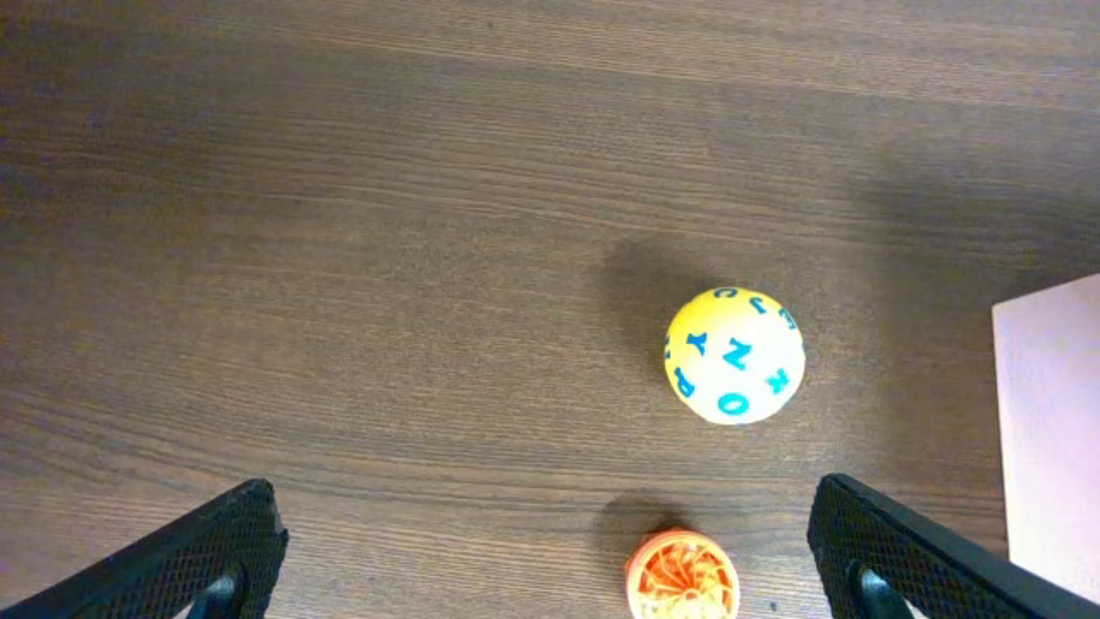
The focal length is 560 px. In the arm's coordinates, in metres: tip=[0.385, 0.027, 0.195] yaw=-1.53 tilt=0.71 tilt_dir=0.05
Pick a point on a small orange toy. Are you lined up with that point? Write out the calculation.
Small orange toy: pixel (681, 575)
Spot straight below the gripper: (551, 474)
Error right in the image ≈ 0.060 m
Error up in the image ≈ -0.044 m
Image right, in the arm's axes = (cos(yaw), sin(yaw)) = (cos(-1.53), sin(-1.53)) = (0.041, -0.999)
Image up, in the arm's axes = (-sin(yaw), cos(yaw)) = (0.999, 0.041)
Move = error right × image right + error up × image up = 0.060 × (0.041, -0.999) + (-0.044) × (0.999, 0.041) = (-0.041, -0.062) m
Target = tip + move = (0.385, 0.027) + (-0.041, -0.062) = (0.344, -0.035) m
Distance to move = √((-0.041)² + (-0.062)²) = 0.074 m
Lined up (within 0.02 m)? 0.074 ≥ 0.02, so no
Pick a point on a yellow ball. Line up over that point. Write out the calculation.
Yellow ball: pixel (734, 353)
Spot straight below the gripper: (551, 474)
Error right in the image ≈ 0.079 m
Error up in the image ≈ 0.054 m
Image right, in the arm's axes = (cos(yaw), sin(yaw)) = (cos(-1.53), sin(-1.53)) = (0.041, -0.999)
Image up, in the arm's axes = (-sin(yaw), cos(yaw)) = (0.999, 0.041)
Move = error right × image right + error up × image up = 0.079 × (0.041, -0.999) + 0.054 × (0.999, 0.041) = (0.057, -0.077) m
Target = tip + move = (0.385, 0.027) + (0.057, -0.077) = (0.442, -0.050) m
Distance to move = √(0.057² + (-0.077)²) = 0.096 m
Lined up already (within 0.02 m)? 0.096 ≥ 0.02, so no
